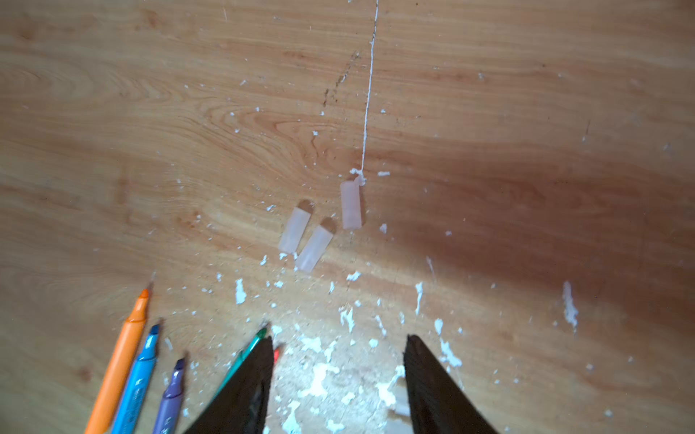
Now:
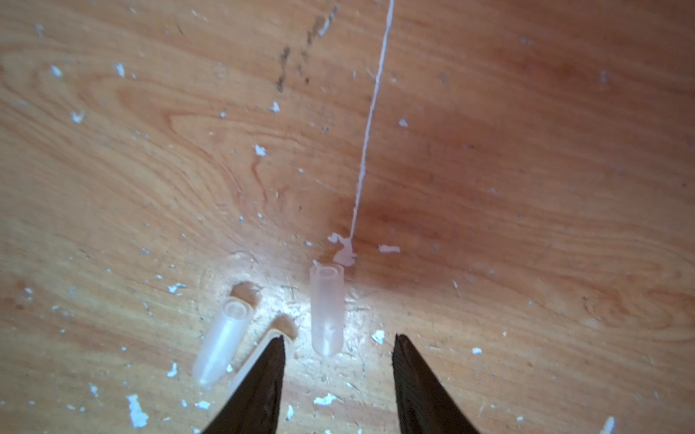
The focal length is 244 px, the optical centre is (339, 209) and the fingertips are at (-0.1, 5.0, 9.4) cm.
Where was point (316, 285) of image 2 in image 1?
[344, 193]
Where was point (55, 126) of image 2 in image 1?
[227, 135]
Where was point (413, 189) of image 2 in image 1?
[392, 140]
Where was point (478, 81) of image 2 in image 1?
[416, 87]
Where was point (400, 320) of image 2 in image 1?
[395, 217]
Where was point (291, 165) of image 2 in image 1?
[330, 137]
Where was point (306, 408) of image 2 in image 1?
[342, 283]
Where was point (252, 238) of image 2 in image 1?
[310, 176]
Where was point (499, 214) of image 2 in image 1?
[442, 147]
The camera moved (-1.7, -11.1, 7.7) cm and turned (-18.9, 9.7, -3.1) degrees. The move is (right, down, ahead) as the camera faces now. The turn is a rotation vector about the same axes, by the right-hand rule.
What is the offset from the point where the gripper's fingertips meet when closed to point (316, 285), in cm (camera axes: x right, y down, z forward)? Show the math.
Match in image 1: (344, 193)
Lens distortion: small
Without the rotation = (344, 193) rotated by (18.9, -9.7, 3.1) degrees = (304, 105)
Disparity in y = 105 - 285 = -180 px
Pixels from centre = 105 - 209 = -104 px
Depth = (focal length * move down - pixels from centre * move ahead) / disparity = (244 * (-11.1) - (-104) * 7.7) / (-180) = (-2708.4 - (-800.8)) / (-180) = -1907.6 / (-180) = 10.6 cm
Right of the camera ~ -1.0 cm
Down from the camera ~ 3.1 cm
From the fingertips = (right, down, depth) - fingertips = (-1.0, 3.1, 10.6) - (-0.1, 5.0, 9.4) = (-0.9, -1.9, 1.2) cm
Between the fingers? no
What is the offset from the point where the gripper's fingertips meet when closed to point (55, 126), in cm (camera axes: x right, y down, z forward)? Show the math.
Match in image 1: (227, 135)
Lens distortion: small, but non-square pixels can throw off triangulation
Depth ~ 10.6 cm
Right of the camera ~ -12.4 cm
Down from the camera ~ -3.4 cm
From the fingertips = (right, down, depth) - fingertips = (-12.4, -3.4, 10.6) - (-0.1, 5.0, 9.4) = (-12.3, -8.4, 1.2) cm
Between the fingers? no
